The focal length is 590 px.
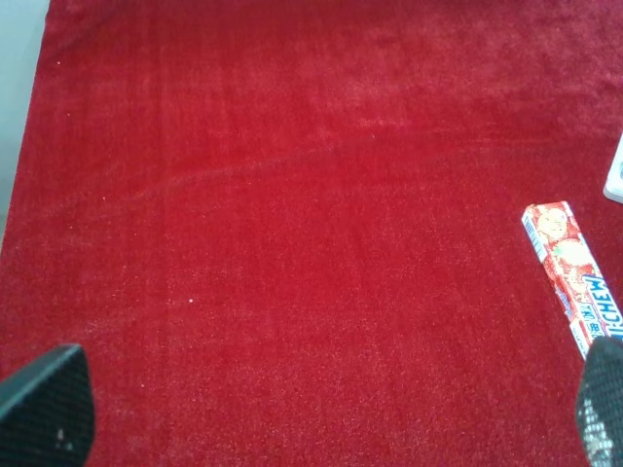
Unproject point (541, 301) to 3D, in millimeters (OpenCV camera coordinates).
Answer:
(151, 43, 401)

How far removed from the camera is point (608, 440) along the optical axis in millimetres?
88

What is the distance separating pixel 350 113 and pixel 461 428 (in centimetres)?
26.6

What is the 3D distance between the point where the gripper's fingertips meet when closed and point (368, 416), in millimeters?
252

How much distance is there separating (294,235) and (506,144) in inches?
7.42

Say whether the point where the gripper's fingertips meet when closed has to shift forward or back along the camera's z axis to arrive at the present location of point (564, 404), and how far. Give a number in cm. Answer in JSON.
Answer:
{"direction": "back", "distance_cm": 2.2}

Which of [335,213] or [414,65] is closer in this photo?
[335,213]

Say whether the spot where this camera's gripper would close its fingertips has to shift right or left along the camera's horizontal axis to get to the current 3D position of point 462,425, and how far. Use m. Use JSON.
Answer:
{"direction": "right", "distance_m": 0.084}

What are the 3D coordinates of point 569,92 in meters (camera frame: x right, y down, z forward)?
(0.214, -0.122, 0.504)

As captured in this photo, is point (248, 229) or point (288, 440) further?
point (248, 229)

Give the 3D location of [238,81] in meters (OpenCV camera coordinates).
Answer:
(-0.069, -0.137, 0.519)

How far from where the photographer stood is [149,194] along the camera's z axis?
454 mm

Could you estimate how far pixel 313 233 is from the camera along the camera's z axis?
1.419 ft

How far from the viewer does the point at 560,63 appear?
523 mm

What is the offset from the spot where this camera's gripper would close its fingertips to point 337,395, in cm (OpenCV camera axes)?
(0.9, 6.8, 24.4)

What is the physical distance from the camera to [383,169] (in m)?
0.464

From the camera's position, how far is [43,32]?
0.585 metres

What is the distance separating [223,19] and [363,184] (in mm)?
232

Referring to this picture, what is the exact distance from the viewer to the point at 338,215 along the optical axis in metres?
0.441

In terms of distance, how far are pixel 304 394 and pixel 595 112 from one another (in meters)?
0.334

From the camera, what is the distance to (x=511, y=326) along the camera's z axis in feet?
1.284

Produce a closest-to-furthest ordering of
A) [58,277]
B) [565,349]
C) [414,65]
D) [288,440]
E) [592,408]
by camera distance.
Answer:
[592,408], [288,440], [565,349], [58,277], [414,65]

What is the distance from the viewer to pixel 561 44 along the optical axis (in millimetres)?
536

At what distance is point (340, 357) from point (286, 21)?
33.5 cm

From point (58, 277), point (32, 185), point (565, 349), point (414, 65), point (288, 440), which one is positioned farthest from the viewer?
point (414, 65)

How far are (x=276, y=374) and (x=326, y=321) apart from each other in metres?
0.048

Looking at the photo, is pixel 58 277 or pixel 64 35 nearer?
pixel 58 277
